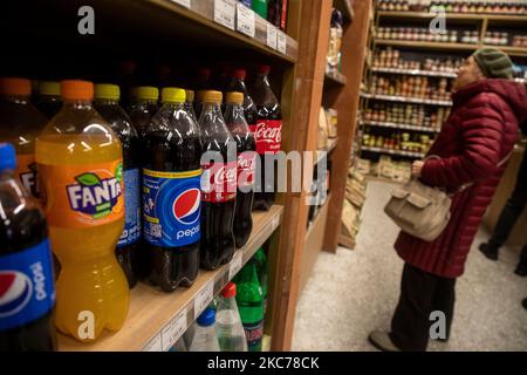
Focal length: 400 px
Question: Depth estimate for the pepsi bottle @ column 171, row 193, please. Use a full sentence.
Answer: The z-distance from the camera to the pepsi bottle @ column 171, row 193 is 43.6 cm.

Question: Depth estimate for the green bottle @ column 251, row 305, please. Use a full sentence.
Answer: The z-distance from the camera to the green bottle @ column 251, row 305 is 71.3 cm.

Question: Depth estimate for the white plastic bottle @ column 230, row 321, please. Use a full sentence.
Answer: The z-distance from the camera to the white plastic bottle @ column 230, row 321 is 66.8 cm.

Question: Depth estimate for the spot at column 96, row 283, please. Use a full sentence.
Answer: The z-distance from the camera to the spot at column 96, row 283 is 40.5 cm.

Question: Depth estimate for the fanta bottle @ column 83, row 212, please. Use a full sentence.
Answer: The z-distance from the camera to the fanta bottle @ column 83, row 212 is 36.1 cm.

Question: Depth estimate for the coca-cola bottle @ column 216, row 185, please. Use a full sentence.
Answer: The z-distance from the camera to the coca-cola bottle @ column 216, row 185 is 50.0 cm.

